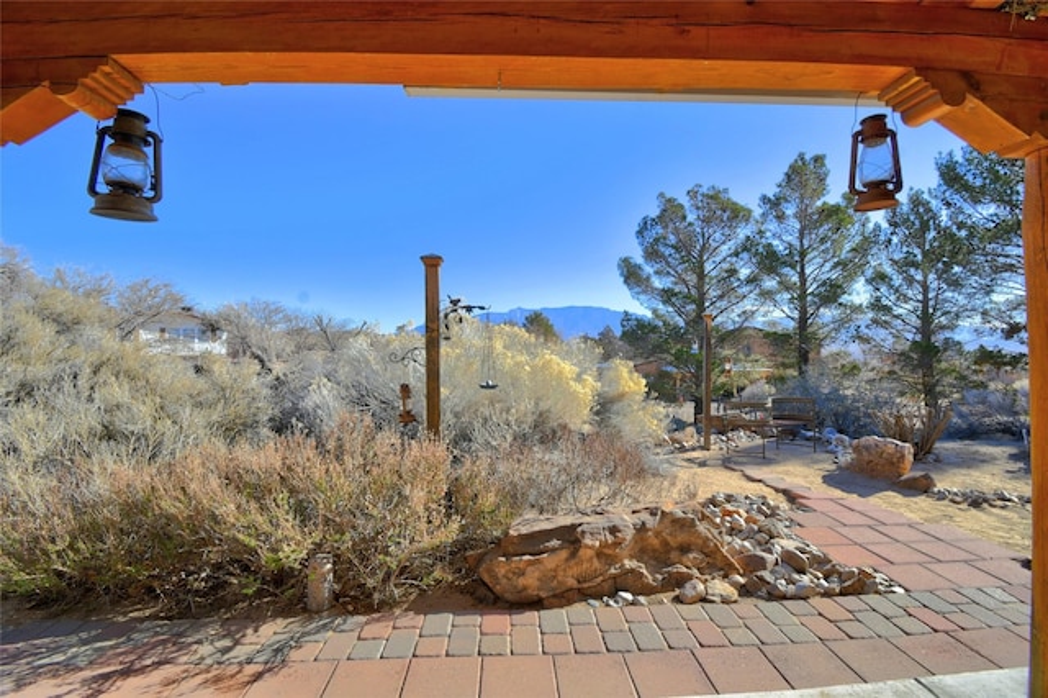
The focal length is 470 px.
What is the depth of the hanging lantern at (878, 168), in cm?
162.2
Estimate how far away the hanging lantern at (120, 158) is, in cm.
149.5
